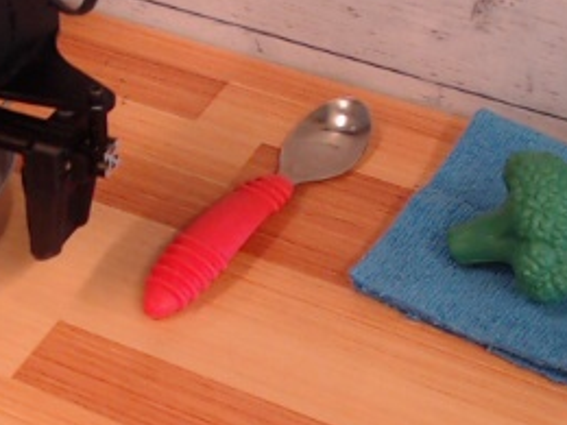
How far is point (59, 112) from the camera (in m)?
0.437
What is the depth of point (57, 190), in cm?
43.7
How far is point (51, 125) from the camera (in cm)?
43.3
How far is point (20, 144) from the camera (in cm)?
44.4
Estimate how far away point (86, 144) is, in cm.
43.5
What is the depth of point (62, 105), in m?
0.423
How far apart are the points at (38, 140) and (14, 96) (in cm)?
1.6
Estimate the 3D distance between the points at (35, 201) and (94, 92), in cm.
4.4
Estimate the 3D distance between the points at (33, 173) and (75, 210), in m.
0.038
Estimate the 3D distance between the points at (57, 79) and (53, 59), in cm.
1.2
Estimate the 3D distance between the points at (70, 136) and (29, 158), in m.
0.015
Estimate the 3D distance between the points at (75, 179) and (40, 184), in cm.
1.2
